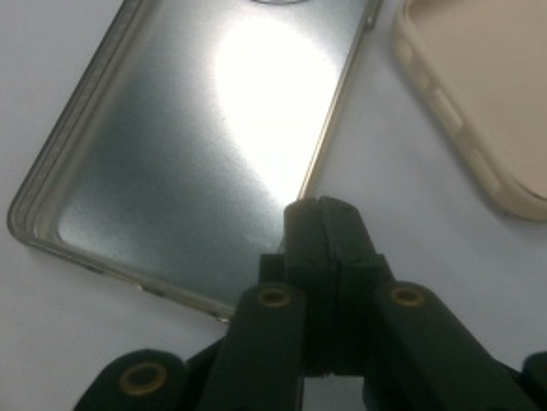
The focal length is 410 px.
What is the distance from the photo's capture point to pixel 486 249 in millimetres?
111

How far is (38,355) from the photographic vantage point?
0.374 ft

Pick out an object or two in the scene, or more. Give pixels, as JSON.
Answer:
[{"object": "clear phone case", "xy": [195, 139]}]

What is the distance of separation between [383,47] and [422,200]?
54 millimetres

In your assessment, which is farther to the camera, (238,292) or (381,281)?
(238,292)

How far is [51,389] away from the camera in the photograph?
0.364 feet

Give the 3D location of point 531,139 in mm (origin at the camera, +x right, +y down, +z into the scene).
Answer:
(76, -20, 118)

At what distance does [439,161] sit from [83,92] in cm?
11.7

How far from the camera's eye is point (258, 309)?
6.7 cm

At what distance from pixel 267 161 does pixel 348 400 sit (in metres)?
0.07

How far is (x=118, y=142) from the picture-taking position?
0.13 metres

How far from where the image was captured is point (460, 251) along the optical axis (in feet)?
0.37

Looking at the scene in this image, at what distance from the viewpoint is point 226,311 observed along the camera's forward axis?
0.367ft

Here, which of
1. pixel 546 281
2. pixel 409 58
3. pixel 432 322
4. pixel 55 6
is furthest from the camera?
pixel 55 6

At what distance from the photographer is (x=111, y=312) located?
116 millimetres

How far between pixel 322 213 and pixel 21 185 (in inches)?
3.90

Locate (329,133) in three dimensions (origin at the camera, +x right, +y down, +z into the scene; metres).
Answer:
(0.017, -0.022, 0.125)

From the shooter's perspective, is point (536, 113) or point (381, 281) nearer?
point (381, 281)
